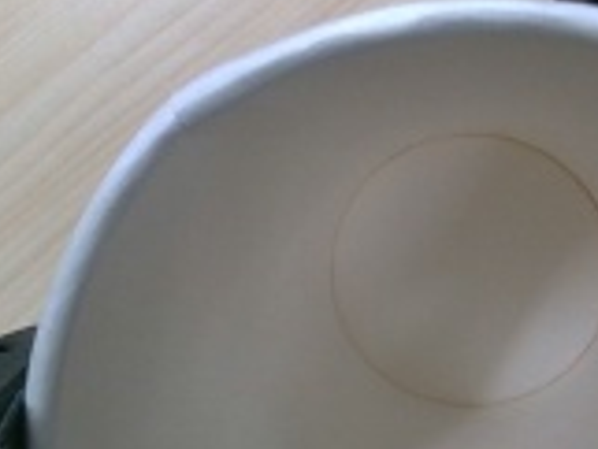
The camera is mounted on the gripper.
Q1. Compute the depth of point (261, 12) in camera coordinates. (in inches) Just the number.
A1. 11

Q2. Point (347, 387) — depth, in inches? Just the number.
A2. 5

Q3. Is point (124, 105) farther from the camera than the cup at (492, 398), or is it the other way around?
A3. point (124, 105)

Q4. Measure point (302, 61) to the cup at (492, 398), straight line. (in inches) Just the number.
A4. 3

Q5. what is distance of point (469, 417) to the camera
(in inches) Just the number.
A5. 5

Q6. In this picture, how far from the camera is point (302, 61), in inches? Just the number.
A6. 3

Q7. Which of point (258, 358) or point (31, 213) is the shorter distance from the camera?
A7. point (258, 358)

